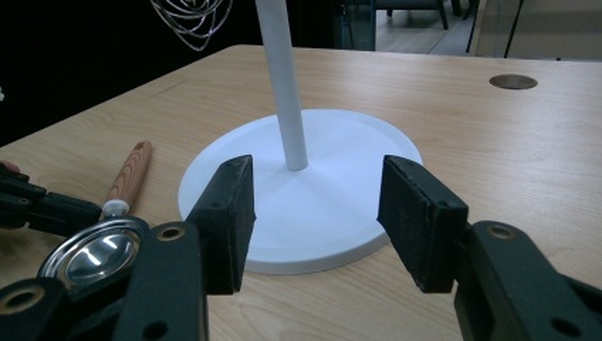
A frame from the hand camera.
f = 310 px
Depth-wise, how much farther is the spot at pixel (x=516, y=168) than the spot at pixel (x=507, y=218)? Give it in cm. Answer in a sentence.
With the spot at pixel (x=507, y=218) set to zero depth, the spot at pixel (x=516, y=168) sits at 3.8cm.
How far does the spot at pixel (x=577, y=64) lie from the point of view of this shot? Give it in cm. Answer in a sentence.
Relative to the camera, the spot at pixel (x=577, y=64) sits at a depth of 38.7cm.
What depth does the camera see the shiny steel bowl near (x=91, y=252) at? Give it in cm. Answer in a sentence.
The distance between the camera and the shiny steel bowl near (x=91, y=252) comes out to 21.0cm.
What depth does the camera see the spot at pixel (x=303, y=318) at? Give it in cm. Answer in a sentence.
The spot at pixel (x=303, y=318) appears at a camera distance of 17.1cm.
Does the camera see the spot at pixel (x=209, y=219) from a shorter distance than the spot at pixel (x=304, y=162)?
Yes
